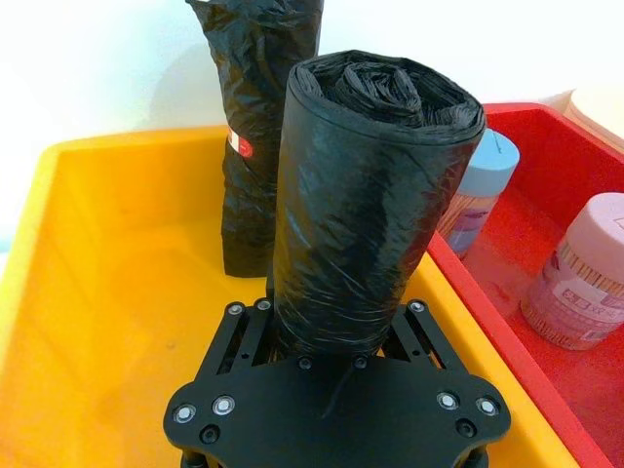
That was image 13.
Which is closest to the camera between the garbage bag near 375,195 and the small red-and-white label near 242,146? The garbage bag.
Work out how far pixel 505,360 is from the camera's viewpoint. About 14.4 centimeters.
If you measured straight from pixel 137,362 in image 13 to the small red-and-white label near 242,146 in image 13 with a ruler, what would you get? About 12.7 centimeters.
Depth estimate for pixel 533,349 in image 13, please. About 22.7 centimeters.
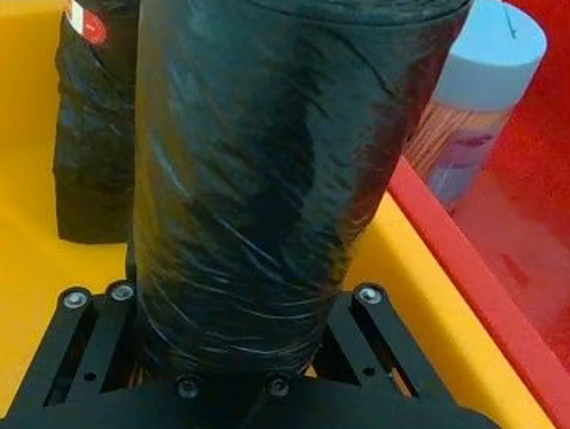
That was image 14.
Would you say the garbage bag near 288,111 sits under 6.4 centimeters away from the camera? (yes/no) No.
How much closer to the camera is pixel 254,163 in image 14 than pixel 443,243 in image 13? 9.9 centimeters.
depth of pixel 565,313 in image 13 About 21.2 centimeters.
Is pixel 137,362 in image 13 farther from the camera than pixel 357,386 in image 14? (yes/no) Yes.
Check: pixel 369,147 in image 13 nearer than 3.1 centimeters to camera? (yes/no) No.
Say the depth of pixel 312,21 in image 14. About 7.2 centimeters.
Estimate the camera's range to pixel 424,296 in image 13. About 16.8 centimeters.
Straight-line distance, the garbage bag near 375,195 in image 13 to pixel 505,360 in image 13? About 10.2 centimeters.
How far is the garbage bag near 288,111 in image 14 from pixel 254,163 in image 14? About 1.0 centimeters.
